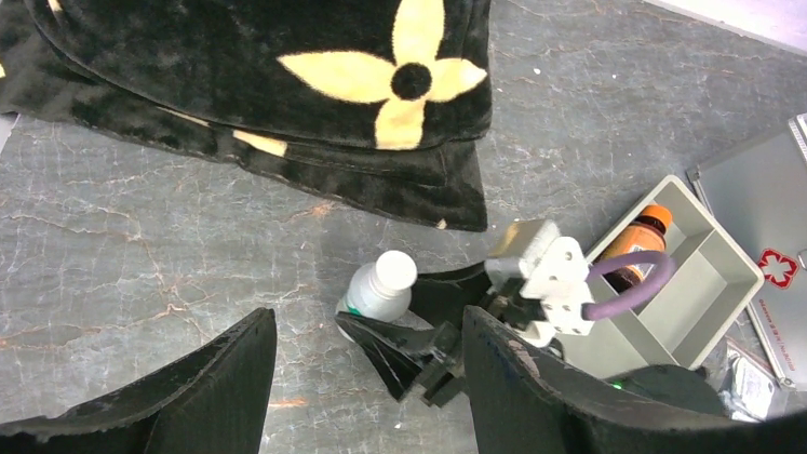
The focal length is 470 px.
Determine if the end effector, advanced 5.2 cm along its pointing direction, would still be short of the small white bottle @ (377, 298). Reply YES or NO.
YES
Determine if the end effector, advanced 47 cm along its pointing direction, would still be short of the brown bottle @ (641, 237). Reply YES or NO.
NO
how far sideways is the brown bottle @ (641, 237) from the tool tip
Right by 25.4 cm
